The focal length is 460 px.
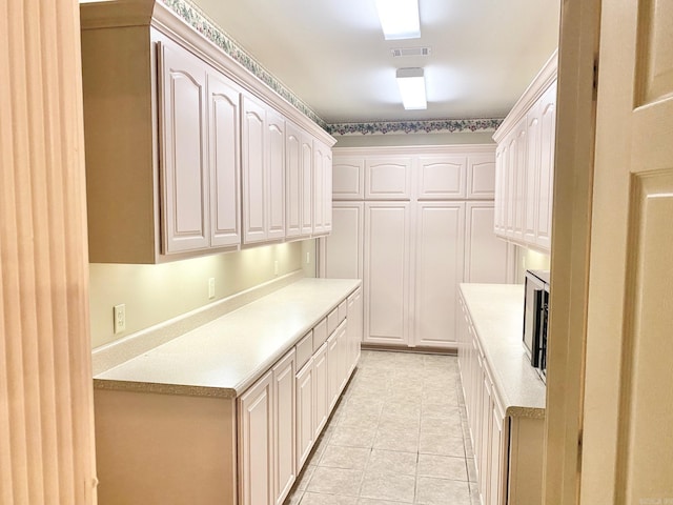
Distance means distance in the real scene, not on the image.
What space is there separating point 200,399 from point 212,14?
215 centimetres

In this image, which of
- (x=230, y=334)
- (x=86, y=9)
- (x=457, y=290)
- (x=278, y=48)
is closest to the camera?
(x=86, y=9)

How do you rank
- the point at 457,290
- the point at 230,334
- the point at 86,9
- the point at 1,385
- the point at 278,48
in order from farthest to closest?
the point at 457,290
the point at 278,48
the point at 230,334
the point at 86,9
the point at 1,385

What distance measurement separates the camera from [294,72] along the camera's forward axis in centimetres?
363

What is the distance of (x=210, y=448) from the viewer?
1.75 meters

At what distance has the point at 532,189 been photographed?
8.79 ft

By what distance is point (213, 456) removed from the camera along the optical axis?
175 centimetres

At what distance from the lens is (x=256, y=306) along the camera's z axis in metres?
3.21

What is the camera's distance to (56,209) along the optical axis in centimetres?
58

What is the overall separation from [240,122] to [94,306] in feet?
3.88

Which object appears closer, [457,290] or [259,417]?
[259,417]

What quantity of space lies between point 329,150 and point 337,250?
1184 millimetres

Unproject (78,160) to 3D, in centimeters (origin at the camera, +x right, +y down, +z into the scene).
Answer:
(-35, -13, 62)

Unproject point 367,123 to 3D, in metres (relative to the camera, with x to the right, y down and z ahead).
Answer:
(0.37, -1.52, 5.42)

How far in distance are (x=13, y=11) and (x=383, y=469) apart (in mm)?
2876

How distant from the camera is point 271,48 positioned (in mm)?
3141

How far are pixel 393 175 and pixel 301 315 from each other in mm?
2547

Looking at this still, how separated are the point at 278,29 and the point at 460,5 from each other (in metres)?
1.08

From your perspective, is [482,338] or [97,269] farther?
[482,338]

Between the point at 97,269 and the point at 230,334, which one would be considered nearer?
the point at 97,269

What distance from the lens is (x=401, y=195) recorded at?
4.99 meters

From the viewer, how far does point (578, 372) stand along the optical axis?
0.96m

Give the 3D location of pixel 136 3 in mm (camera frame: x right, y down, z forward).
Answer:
(-734, -911, 1680)
